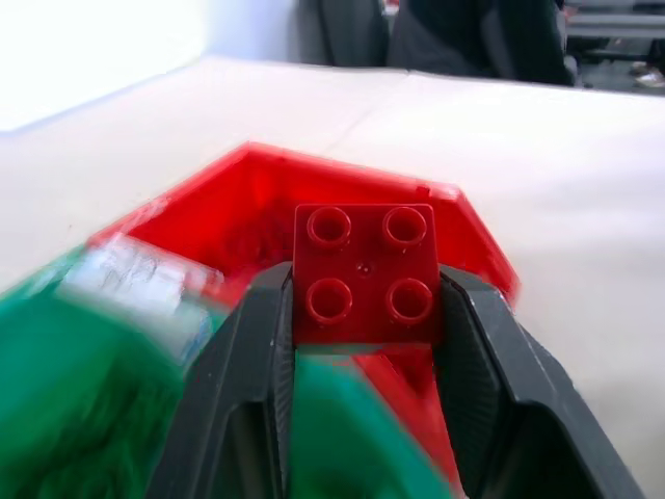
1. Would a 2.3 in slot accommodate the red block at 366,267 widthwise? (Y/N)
Y
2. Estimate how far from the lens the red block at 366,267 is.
3.6 in
